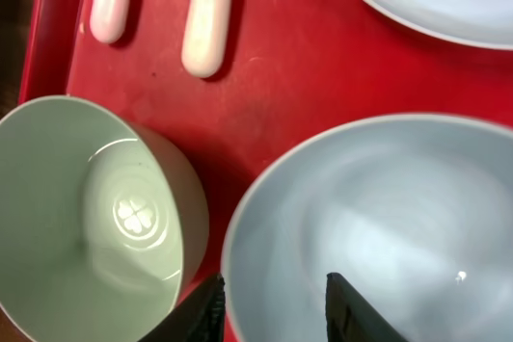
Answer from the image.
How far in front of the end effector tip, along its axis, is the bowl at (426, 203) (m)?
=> 0.040 meters
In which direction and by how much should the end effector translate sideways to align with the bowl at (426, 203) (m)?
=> right by 0.063 meters
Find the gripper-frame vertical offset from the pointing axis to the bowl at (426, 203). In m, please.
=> up by 0.006 meters
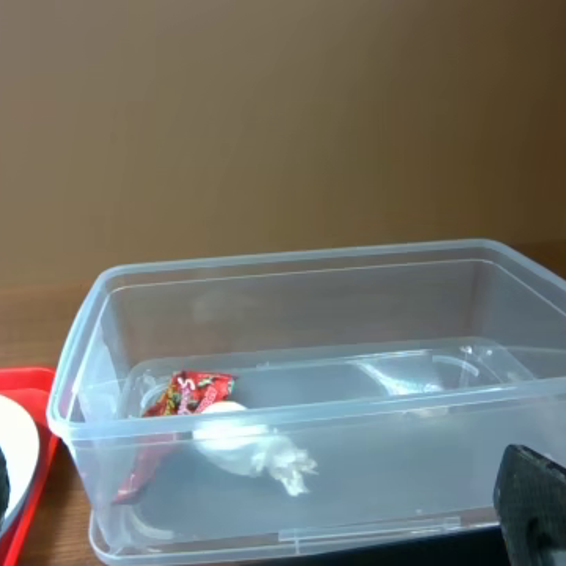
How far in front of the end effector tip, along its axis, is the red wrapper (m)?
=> 0.249 meters
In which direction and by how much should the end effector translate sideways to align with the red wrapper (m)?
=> left by 0.042 meters
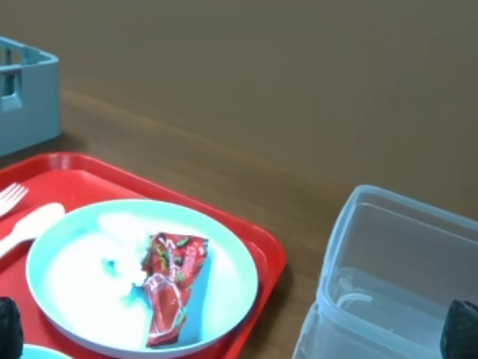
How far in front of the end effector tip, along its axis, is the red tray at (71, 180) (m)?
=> 0.357 meters
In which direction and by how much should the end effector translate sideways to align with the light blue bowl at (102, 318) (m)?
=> left by 0.094 meters
